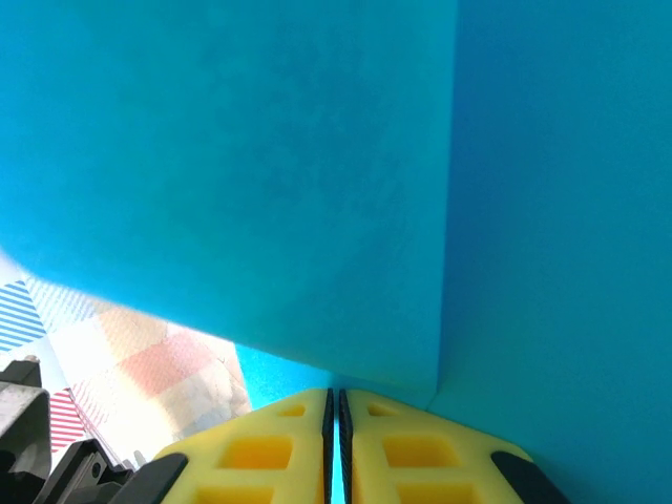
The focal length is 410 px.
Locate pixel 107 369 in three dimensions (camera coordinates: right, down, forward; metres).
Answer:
(-0.167, 0.087, 0.307)

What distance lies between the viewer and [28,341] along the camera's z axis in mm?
563

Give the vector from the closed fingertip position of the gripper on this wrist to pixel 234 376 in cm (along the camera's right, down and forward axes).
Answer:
(-3.4, 0.6, 4.4)

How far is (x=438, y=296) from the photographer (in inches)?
2.57

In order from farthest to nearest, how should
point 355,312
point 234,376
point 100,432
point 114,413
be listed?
point 100,432 → point 114,413 → point 234,376 → point 355,312

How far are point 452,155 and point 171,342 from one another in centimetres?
15.2

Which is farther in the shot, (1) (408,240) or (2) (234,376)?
(2) (234,376)

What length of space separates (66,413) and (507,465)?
720 mm

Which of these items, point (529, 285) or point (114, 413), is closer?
point (529, 285)

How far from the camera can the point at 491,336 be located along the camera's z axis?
0.201 ft

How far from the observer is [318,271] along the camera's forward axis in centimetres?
7.2

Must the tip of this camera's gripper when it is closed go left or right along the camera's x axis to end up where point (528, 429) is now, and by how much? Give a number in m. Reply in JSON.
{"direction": "right", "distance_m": 0.029}

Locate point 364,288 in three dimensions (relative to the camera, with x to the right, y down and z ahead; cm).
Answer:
(0.6, 0.6, 7.2)

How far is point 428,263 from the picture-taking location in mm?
64

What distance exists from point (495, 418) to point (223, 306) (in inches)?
1.97

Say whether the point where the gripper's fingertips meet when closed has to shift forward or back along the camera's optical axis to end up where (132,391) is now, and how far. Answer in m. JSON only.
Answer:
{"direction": "forward", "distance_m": 0.174}

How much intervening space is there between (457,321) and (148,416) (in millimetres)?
254

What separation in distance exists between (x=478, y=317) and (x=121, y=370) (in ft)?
0.895

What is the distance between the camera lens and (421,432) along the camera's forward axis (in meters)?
0.069

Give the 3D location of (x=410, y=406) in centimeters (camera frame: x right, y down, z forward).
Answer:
(1.5, 2.9, 7.8)

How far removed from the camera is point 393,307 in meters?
0.071

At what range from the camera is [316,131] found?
0.060 m

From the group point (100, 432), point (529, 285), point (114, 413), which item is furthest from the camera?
point (100, 432)

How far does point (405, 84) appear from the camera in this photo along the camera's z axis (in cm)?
5.5

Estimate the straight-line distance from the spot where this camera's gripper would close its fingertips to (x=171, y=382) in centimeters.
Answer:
12.9

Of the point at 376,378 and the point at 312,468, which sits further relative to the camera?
the point at 376,378

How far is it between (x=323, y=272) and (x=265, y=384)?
0.169 feet
